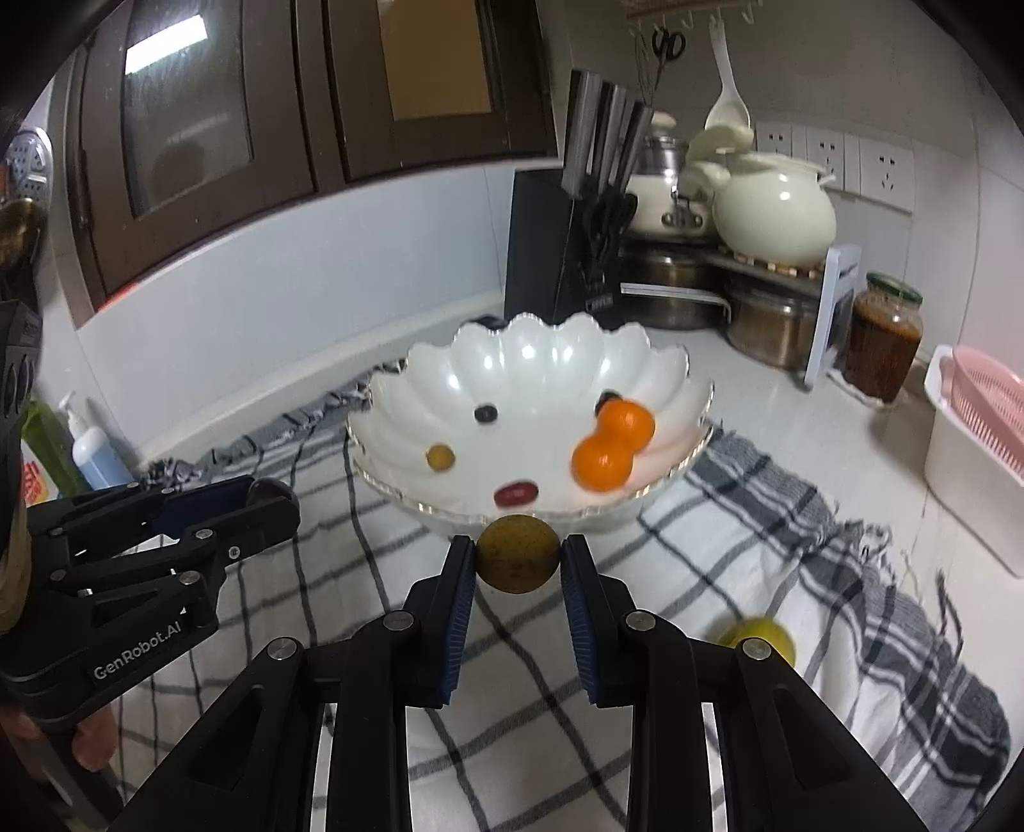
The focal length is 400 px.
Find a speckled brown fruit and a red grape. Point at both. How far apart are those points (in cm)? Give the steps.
Speckled brown fruit: at (518, 553), depth: about 11.6 cm
Red grape: at (516, 494), depth: about 27.7 cm
Offset in the image plane: about 0.4 cm
Depth offset = 27.7 - 11.6 = 16.1 cm
Total distance = sqrt(offset in the image plane^2 + depth offset^2) = sqrt(0.4^2 + 16.1^2) = 16.1 cm
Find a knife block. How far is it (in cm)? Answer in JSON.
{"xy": [557, 249], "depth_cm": 38.0}
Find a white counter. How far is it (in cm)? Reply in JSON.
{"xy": [755, 415], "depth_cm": 34.8}
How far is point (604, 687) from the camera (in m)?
0.061
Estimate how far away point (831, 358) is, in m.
0.375
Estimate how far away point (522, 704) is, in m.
0.176
